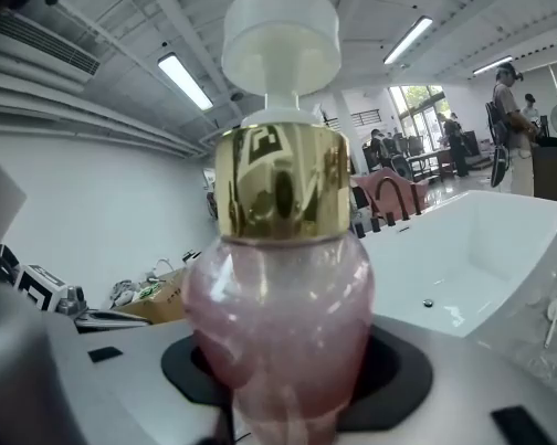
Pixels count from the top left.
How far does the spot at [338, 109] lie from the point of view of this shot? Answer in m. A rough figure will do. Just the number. 3.0
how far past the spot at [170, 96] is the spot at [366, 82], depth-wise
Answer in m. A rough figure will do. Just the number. 0.8
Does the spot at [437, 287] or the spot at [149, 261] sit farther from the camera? spot at [149, 261]
